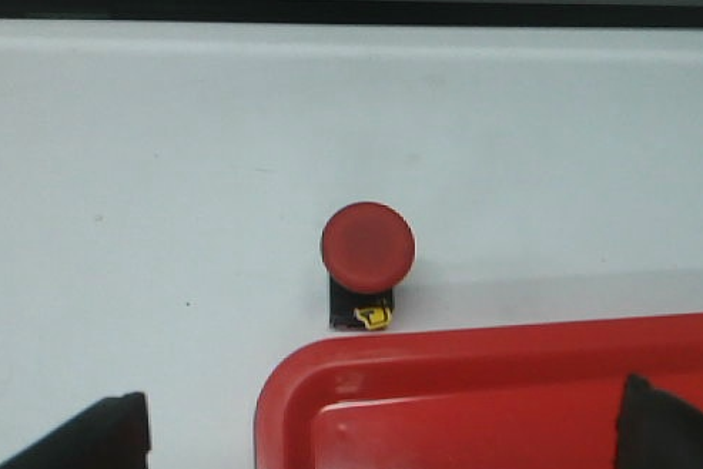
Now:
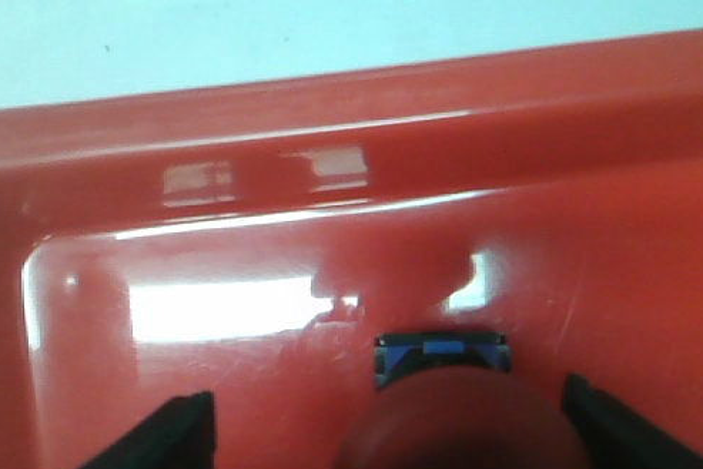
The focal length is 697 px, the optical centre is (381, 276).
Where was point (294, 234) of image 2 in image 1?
[455, 404]
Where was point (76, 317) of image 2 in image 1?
[341, 446]
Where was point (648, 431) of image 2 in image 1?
on the gripper
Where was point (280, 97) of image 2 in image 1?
[468, 336]
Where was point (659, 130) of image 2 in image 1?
[633, 359]
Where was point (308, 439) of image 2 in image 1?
out of view
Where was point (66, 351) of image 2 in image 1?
[335, 465]
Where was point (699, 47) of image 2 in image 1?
[649, 323]
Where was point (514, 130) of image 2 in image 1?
[571, 355]
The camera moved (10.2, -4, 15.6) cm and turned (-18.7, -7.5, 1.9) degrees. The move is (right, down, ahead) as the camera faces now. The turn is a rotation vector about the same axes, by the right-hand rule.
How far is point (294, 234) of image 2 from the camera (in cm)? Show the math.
In image 1: (455, 404)
Lens distortion: small
Corrected for the turn = (455, 404) rotated by (18.7, 7.5, -1.9) degrees = (550, 170)
Parallax in x = 550 - 294 = 256 px
Pixels from centre = 550 - 381 = 169 px
Depth = (focal length * move right - pixels from centre * move ahead) / parallax = (697 * 10.2 - 169 * 15.6) / 256 = (7109.4 - 2636.4) / 256 = 4473 / 256 = 17.5 cm
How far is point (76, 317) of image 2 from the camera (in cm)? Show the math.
In image 1: (341, 446)
Lens distortion: small
Corrected for the turn = (341, 446) rotated by (18.7, 7.5, -1.9) degrees = (435, 215)
Parallax in x = 435 - 76 = 359 px
Pixels from centre = 435 - 381 = 54 px
Depth = (focal length * move right - pixels from centre * move ahead) / parallax = (697 * 10.2 - 54 * 15.6) / 359 = (7109.4 - 842.4) / 359 = 6267 / 359 = 17.5 cm
